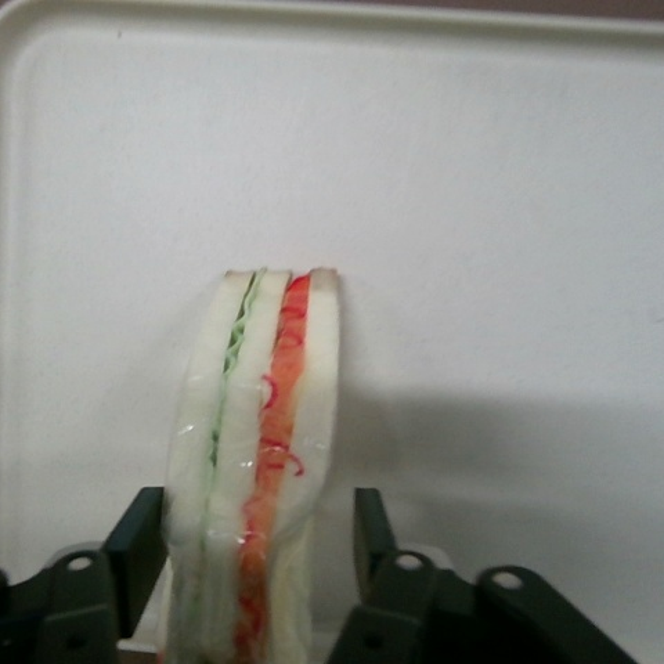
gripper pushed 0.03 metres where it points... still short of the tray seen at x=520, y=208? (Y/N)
Y.
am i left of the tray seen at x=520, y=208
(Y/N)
Y.
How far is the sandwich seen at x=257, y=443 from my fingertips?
3.1 centimetres.
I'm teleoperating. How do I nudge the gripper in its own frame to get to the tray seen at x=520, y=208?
Right: 9.9 centimetres, up: 9.5 centimetres and forward: 6.4 centimetres.
